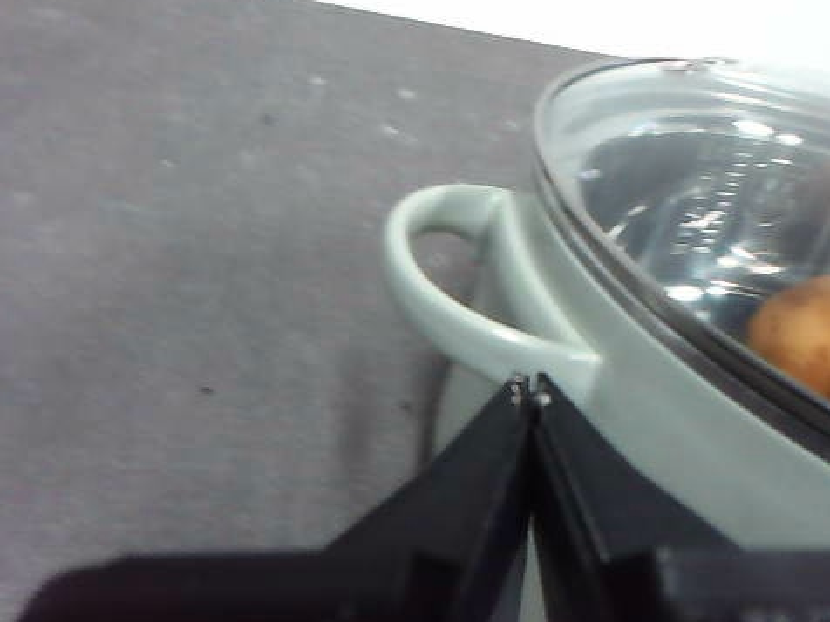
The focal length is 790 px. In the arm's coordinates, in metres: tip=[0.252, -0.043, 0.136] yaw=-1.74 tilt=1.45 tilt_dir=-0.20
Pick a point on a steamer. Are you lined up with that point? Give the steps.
Steamer: pixel (656, 412)
Going straight down, the gripper lands: below the picture
Gap right in the picture ≈ 0.029 m
Gap up in the picture ≈ 0.020 m
Picture right, in the arm's axes = (cos(yaw), sin(yaw)) = (cos(-1.74), sin(-1.74)) = (-0.168, -0.986)
Picture up, in the arm's axes = (-sin(yaw), cos(yaw)) = (0.986, -0.168)
Move = gap right * picture right + gap up * picture up = 0.029 * (-0.168, -0.986) + 0.020 * (0.986, -0.168) = (0.015, -0.032) m
Goal = tip + move = (0.252, -0.043) + (0.015, -0.032) = (0.267, -0.075) m
Length of the move = sqrt(0.015^2 + (-0.032)^2) = 0.035 m
Lined up (within 0.02 m)? 0.035 >= 0.02, so no
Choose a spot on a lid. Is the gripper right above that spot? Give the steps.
Lid: pixel (743, 206)
Going straight down, the gripper lands: below the picture
Gap right in the picture ≈ 0.092 m
Gap up in the picture ≈ 0.176 m
Picture right, in the arm's axes = (cos(yaw), sin(yaw)) = (cos(-1.74), sin(-1.74)) = (-0.168, -0.986)
Picture up, in the arm's axes = (-sin(yaw), cos(yaw)) = (0.986, -0.168)
Move = gap right * picture right + gap up * picture up = 0.092 * (-0.168, -0.986) + 0.176 * (0.986, -0.168) = (0.158, -0.120) m
Goal = tip + move = (0.252, -0.043) + (0.158, -0.120) = (0.410, -0.163) m
Length of the move = sqrt(0.158^2 + (-0.120)^2) = 0.198 m
Lined up (within 0.02 m)? 0.198 >= 0.02, so no
